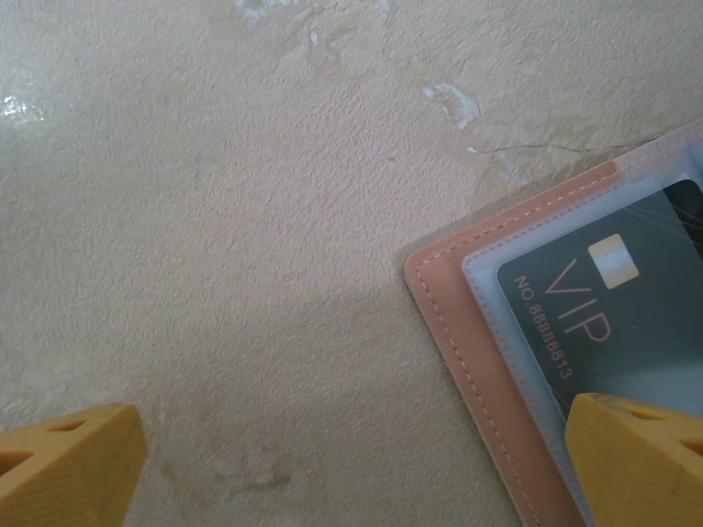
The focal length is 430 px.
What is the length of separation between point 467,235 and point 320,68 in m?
0.06

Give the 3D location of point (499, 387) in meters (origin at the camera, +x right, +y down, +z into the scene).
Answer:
(0.037, 0.031, 0.104)

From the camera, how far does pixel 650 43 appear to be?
113 millimetres

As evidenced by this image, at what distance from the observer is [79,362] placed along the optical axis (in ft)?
0.34

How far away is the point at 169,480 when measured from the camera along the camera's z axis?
0.337 feet

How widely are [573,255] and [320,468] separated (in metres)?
0.08

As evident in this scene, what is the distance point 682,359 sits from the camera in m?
0.10

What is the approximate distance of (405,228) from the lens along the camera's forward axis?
0.354ft

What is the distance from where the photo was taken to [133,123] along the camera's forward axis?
0.11 meters

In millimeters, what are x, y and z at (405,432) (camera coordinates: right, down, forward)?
(14, 42, 104)

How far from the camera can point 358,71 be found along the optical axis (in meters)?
0.11

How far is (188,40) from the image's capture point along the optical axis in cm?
11.2

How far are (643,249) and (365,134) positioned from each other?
0.07m

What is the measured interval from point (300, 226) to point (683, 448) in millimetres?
86
